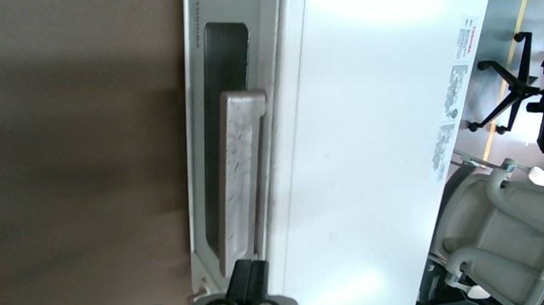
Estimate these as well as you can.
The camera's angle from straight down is 38 deg.
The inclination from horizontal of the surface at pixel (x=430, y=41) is 1 deg.
